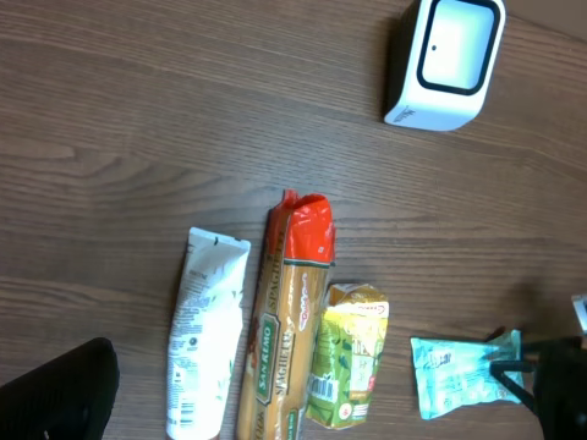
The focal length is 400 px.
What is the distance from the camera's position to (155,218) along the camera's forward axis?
386 mm

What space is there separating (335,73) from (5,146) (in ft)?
1.034

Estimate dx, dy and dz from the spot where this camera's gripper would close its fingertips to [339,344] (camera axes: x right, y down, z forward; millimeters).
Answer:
(39, 86, 287)

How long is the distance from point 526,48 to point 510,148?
125 mm

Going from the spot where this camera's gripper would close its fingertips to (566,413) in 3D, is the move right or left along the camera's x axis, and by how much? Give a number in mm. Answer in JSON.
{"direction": "right", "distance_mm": 50}

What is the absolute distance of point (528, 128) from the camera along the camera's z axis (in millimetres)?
464

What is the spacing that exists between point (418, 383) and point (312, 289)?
181 millimetres

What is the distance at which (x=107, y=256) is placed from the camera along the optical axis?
37.9cm

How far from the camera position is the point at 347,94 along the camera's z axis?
1.381ft

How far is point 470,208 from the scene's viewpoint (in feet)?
1.474

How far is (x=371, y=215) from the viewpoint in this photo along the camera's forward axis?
427 millimetres

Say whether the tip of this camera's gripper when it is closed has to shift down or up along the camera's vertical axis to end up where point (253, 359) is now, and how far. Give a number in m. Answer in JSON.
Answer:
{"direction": "down", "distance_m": 0.097}

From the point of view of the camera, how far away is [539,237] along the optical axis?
1.535ft

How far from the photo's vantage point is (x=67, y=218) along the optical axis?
37.2 cm

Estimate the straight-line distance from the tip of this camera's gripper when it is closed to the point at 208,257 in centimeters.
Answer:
28.0

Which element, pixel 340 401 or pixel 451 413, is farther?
pixel 451 413

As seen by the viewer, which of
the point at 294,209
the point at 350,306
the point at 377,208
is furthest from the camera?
the point at 377,208

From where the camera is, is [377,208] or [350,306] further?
[377,208]

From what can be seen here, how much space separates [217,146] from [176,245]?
0.341 ft

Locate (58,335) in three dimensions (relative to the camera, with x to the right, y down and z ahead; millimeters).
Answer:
(-213, 105, 372)

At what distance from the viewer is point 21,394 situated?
2.84 inches

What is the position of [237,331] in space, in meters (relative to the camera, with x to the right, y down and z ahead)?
(-0.051, 0.104, 0.374)

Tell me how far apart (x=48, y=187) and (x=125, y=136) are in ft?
0.265

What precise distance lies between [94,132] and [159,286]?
6.08 inches

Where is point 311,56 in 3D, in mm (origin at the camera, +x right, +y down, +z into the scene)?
(19, -170, 413)

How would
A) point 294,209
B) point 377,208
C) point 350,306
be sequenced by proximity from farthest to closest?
point 377,208 → point 350,306 → point 294,209

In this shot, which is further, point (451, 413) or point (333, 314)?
point (451, 413)
